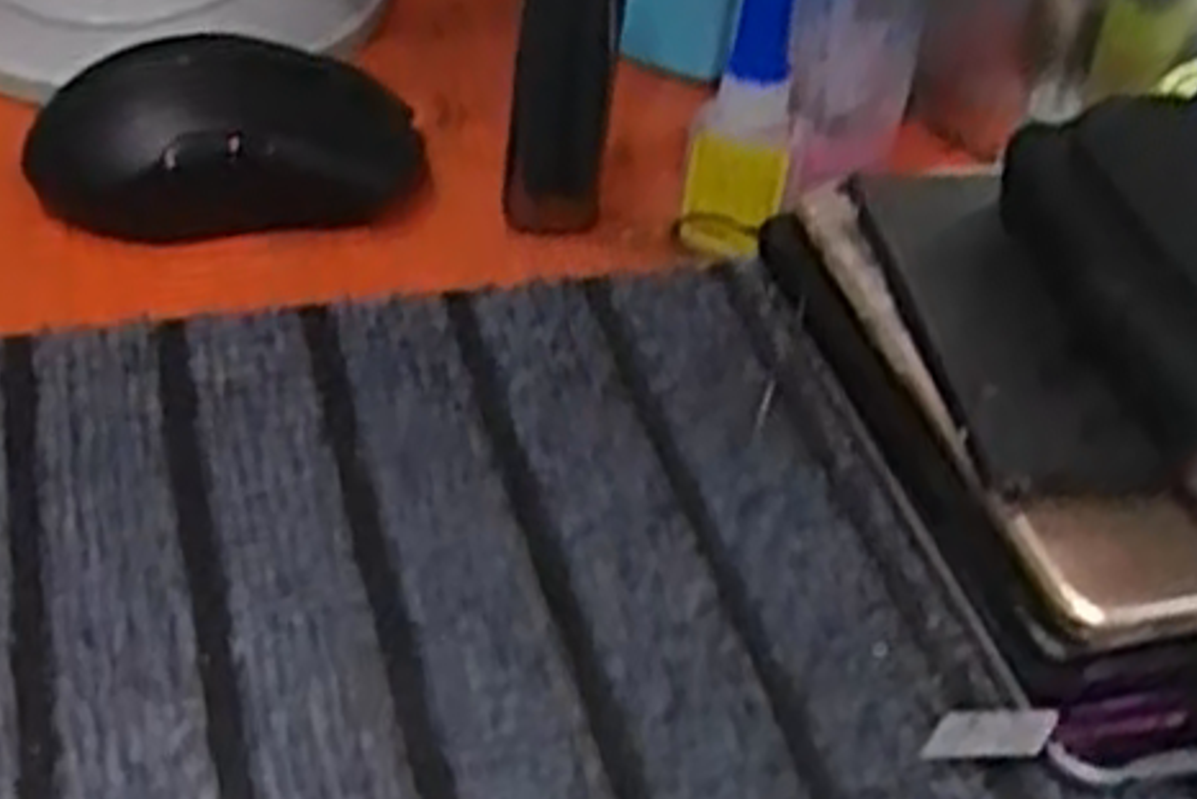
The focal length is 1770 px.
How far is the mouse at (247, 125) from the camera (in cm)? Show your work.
Edges: (21, 153), (415, 120)
Physical span ≈ 10.4 cm
Span in the image = √((415 - 21)² + (153 - 120)²) = 395 px
Depth = focal length · physical span / span in the image = 1770 · 10.4 / 395 = 46.6 cm
